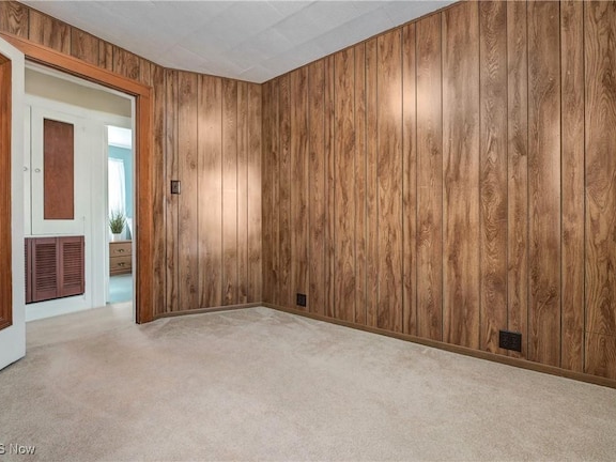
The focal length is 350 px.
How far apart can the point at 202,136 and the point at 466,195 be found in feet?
8.95

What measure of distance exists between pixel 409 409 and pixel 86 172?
13.5 feet

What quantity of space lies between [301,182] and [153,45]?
5.90 ft

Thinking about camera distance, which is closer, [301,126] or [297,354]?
[297,354]

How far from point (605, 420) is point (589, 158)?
4.65 ft

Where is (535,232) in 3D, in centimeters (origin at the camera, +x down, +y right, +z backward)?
(1, 147, -222)

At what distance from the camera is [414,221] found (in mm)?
2776

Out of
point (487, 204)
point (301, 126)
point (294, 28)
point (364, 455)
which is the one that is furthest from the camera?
point (301, 126)

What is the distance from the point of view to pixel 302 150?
364cm

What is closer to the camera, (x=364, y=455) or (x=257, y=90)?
(x=364, y=455)

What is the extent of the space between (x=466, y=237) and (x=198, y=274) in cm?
269

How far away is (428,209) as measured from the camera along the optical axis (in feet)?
8.84

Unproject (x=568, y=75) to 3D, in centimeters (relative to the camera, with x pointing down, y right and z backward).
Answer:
(-95, 159, -209)

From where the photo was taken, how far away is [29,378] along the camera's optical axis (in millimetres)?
2180

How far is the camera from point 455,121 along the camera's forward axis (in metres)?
2.55

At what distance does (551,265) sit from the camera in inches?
85.4

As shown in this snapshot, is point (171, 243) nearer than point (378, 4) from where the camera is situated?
No

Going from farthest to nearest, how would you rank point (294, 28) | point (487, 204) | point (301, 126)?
1. point (301, 126)
2. point (294, 28)
3. point (487, 204)

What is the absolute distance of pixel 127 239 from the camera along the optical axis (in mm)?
7494

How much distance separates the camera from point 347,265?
326 centimetres

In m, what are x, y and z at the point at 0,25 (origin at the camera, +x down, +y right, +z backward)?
(-1.40, -2.08, -2.44)

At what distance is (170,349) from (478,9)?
3317mm

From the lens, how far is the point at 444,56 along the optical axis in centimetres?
258
